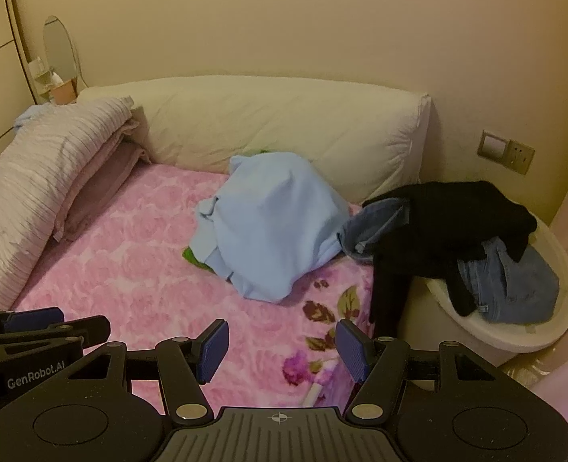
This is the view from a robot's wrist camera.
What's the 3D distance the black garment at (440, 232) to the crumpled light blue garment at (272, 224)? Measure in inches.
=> 12.7 inches
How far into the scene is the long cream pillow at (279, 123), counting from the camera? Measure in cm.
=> 74.6 centimetres
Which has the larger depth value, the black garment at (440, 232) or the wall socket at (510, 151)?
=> The wall socket
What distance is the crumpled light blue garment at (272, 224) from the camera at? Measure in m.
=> 0.577 metres
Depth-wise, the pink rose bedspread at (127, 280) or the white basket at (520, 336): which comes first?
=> The white basket
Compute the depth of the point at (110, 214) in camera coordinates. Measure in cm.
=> 80.9 centimetres
